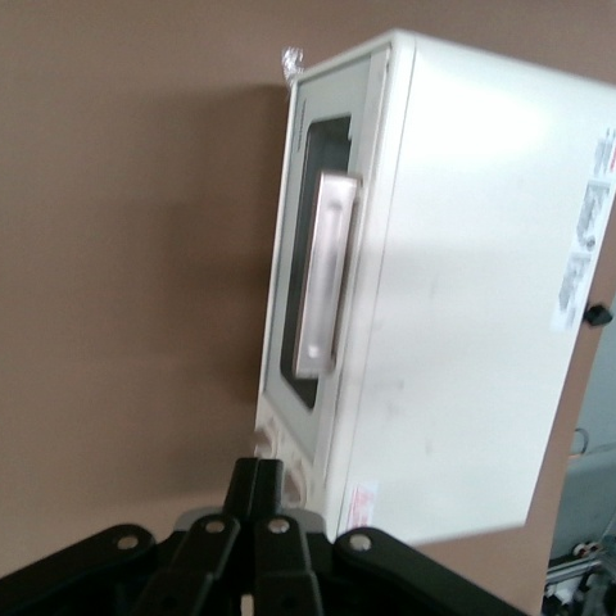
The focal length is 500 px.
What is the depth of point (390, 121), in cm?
28.6
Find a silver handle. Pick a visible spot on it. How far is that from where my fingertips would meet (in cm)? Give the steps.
Where the fingertips would meet: pixel (266, 478), depth ~ 15.5 cm
Silver handle: pixel (338, 186), depth ~ 30.3 cm
Forward = object depth - fingertip depth = 30.3 - 15.5 = 14.8 cm
Right of the fingertips ~ 3.5 cm
Down from the fingertips ~ -12.8 cm
Total distance = sqrt(forward**2 + right**2 + down**2) = sqrt(14.8**2 + 3.5**2 + (-12.8)**2) = 19.9 cm
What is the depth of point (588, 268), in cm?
37.3
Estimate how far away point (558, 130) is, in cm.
32.8
